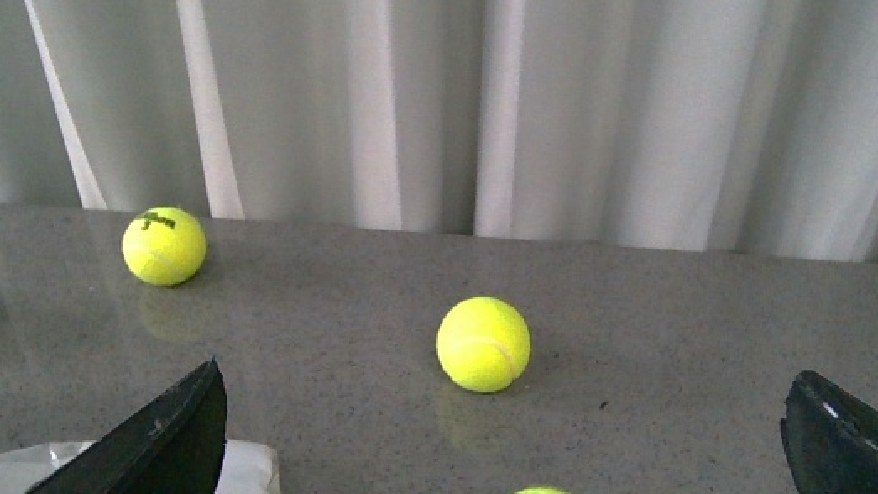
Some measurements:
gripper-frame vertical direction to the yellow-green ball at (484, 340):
down
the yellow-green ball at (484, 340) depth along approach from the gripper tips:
28 centimeters
